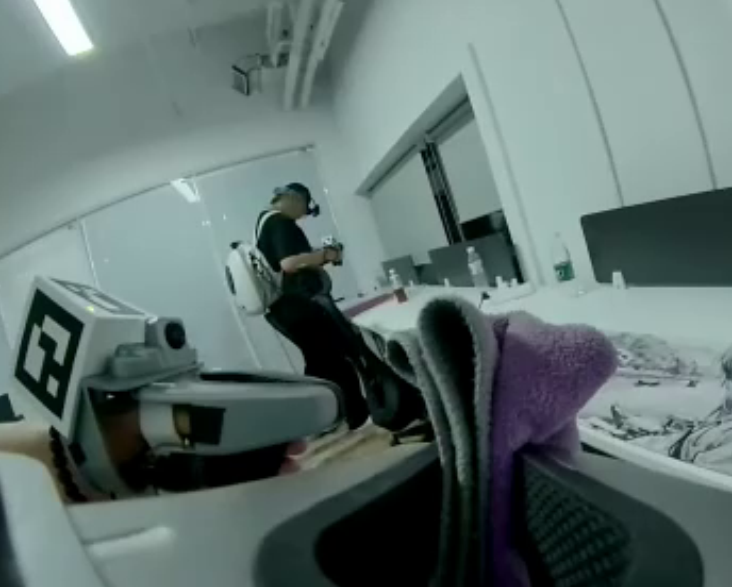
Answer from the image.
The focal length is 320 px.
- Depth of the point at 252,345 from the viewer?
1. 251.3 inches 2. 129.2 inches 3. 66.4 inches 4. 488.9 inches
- 2.
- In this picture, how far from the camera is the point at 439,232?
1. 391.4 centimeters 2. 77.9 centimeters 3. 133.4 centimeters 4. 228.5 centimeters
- 4.
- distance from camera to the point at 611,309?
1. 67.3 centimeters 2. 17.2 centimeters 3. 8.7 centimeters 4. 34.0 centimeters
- 1.
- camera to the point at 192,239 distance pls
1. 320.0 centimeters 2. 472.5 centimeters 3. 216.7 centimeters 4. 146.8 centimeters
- 1.
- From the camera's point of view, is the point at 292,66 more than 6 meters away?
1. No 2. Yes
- 1.
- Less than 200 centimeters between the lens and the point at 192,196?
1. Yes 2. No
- 2.
